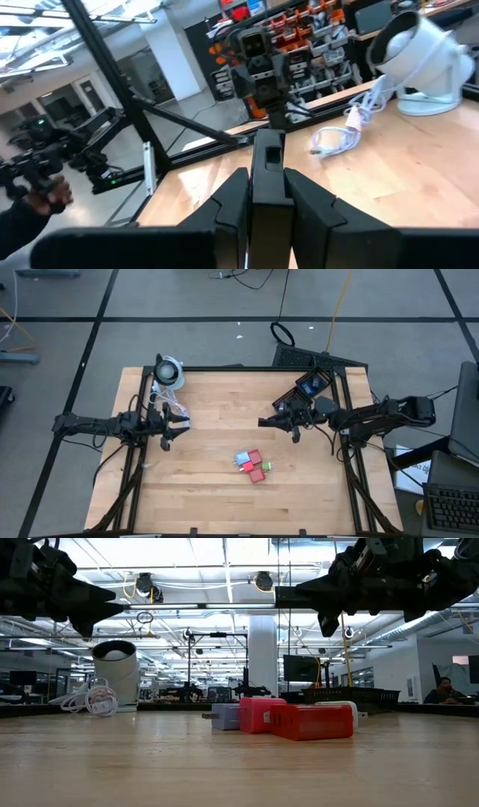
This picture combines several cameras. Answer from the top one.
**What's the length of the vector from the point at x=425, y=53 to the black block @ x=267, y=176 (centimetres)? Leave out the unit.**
45.4

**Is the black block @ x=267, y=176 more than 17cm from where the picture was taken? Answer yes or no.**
No.

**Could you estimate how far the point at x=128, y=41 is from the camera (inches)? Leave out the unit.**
189.3

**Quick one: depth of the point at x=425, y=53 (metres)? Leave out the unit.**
0.399

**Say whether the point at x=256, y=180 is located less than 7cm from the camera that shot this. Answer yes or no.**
No.

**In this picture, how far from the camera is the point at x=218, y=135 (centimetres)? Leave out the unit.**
64.8

